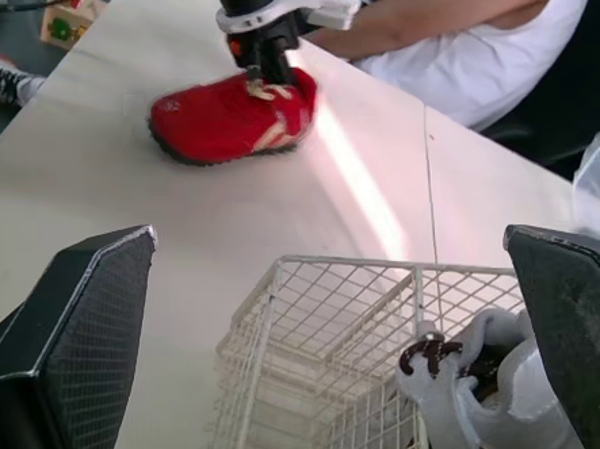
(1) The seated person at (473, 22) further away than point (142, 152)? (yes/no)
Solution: Yes.
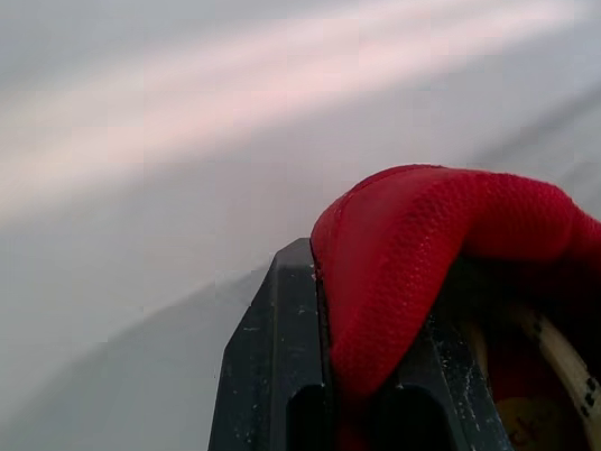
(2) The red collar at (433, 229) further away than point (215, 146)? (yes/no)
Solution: No.
